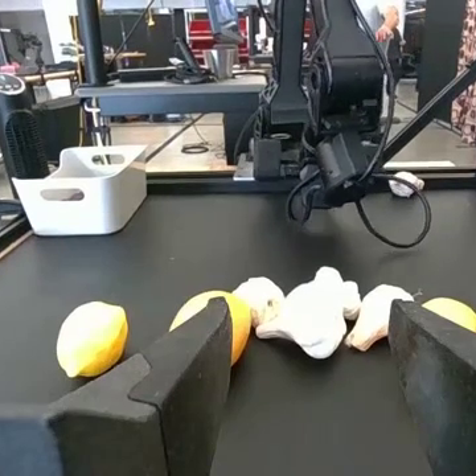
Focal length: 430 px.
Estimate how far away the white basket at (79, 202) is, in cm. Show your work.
True size ≈ 18.7 cm
Opposite edges: (16, 190), (146, 190)
Apparent size = 146 − 16 = 130 px
Distance = focal length × true size / apparent size = 430 × 18.7 / 130 = 61.9 cm
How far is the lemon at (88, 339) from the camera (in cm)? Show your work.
True size ≈ 4.9 cm
Opposite edges: (58, 339), (126, 339)
Apparent size = 126 − 58 = 68 px
Distance = focal length × true size / apparent size = 430 × 4.9 / 68 = 31.0 cm
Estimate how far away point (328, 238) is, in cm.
57.1
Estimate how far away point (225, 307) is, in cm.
9.9
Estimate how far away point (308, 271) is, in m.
0.487
